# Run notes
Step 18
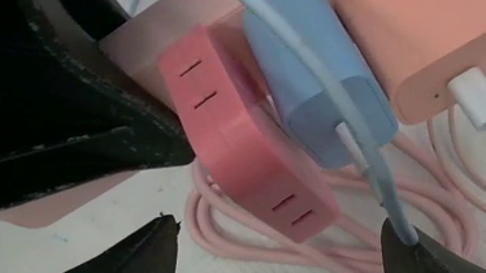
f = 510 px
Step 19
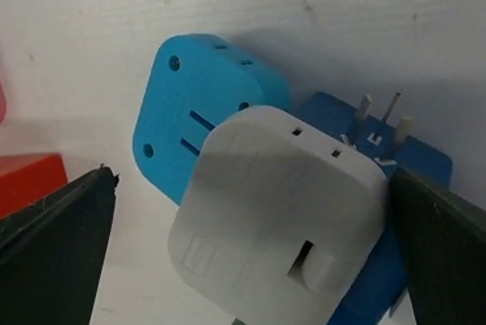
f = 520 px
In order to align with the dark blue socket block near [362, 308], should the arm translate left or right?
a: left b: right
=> b
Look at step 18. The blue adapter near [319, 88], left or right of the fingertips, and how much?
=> Right 1.0 centimeters.
